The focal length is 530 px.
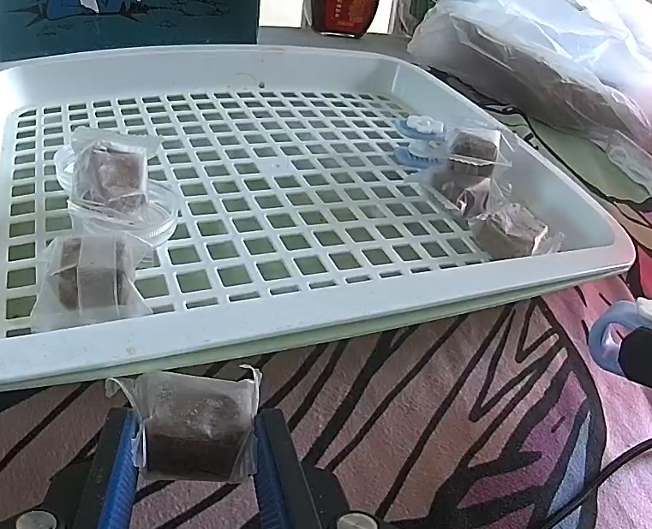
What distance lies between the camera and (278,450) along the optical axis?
4.00 inches

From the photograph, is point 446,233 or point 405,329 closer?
point 405,329

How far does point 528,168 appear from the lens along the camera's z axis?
0.297m

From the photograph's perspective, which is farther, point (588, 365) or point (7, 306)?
point (588, 365)

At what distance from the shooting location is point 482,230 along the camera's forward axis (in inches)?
9.45

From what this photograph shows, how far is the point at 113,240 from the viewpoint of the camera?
163 mm

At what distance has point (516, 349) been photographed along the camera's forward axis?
215 millimetres

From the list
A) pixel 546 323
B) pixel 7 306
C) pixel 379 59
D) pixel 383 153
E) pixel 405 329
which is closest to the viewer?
pixel 7 306

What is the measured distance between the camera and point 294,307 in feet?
0.491

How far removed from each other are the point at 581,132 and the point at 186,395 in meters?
0.452

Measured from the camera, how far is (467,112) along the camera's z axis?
337 millimetres

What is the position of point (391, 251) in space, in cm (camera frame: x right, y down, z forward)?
(2.8, -0.6, 22.7)

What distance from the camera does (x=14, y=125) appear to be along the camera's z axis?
258mm

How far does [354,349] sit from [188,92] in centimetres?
21.7

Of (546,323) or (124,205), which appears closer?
(124,205)

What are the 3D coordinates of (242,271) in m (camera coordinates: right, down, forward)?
(-0.031, 0.003, 0.197)

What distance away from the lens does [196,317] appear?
138 millimetres

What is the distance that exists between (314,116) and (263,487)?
267mm

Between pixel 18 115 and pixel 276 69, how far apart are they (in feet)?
0.578

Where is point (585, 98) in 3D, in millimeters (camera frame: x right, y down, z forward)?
(248, -149, 429)

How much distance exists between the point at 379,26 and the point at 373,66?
0.909 feet

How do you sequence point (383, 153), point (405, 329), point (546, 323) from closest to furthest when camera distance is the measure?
1. point (405, 329)
2. point (546, 323)
3. point (383, 153)
